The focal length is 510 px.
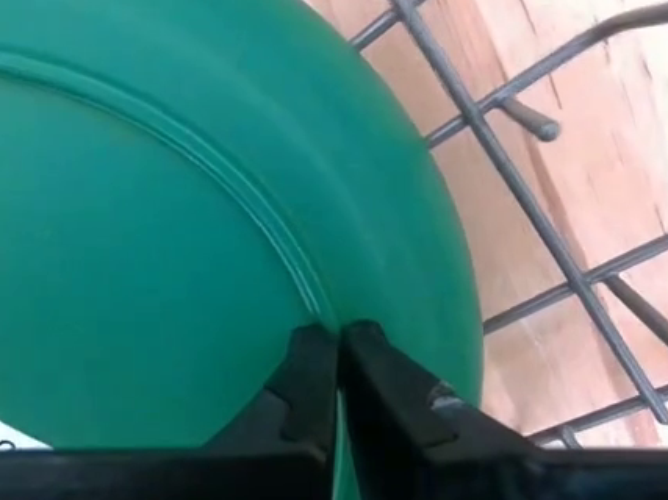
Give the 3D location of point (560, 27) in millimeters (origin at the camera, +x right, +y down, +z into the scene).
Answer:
(62, -62, 147)

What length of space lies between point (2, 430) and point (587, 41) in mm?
178

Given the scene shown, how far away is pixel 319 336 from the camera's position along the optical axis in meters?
0.097

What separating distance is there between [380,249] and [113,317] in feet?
0.192

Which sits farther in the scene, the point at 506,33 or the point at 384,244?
the point at 506,33

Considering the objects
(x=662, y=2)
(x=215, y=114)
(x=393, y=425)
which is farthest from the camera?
(x=662, y=2)

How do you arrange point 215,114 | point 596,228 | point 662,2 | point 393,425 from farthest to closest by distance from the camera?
1. point 596,228
2. point 662,2
3. point 215,114
4. point 393,425

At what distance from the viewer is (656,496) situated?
0.037 m

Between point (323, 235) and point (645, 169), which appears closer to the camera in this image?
point (323, 235)

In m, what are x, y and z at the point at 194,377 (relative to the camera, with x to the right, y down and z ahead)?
(-0.031, 0.028, 0.108)

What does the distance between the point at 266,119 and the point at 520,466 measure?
7.6 centimetres

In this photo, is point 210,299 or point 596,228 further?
point 596,228

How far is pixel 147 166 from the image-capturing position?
98 mm

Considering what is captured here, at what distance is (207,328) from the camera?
106mm

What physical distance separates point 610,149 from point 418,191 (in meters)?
0.081

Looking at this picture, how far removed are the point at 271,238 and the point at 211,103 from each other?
0.029m

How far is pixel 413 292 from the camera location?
0.110 m

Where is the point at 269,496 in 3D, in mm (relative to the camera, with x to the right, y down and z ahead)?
(-5, 17, 35)

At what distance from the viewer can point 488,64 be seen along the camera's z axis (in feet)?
0.498

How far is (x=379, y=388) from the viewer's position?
0.075m

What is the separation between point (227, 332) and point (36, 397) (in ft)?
0.153

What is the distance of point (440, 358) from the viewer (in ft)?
0.373

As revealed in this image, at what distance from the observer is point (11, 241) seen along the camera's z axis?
99 mm
